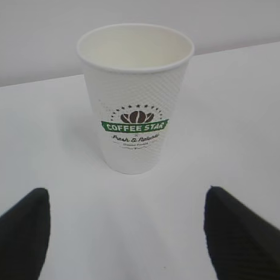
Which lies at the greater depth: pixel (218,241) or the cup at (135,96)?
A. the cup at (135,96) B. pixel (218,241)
A.

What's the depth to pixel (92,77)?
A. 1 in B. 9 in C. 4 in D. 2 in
B.

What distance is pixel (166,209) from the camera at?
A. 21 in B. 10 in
B.

